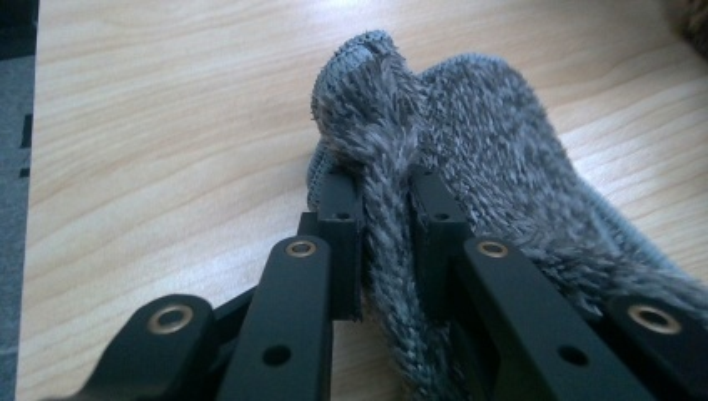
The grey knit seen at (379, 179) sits 4 in from the camera.
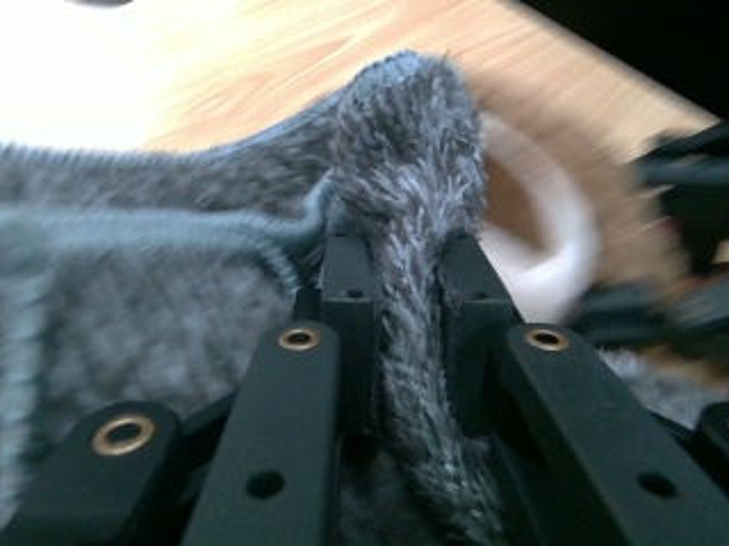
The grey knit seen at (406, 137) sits 4 in from the camera.
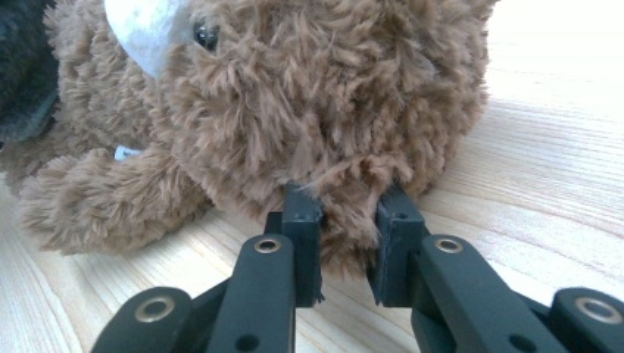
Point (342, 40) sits 3 in from the camera.
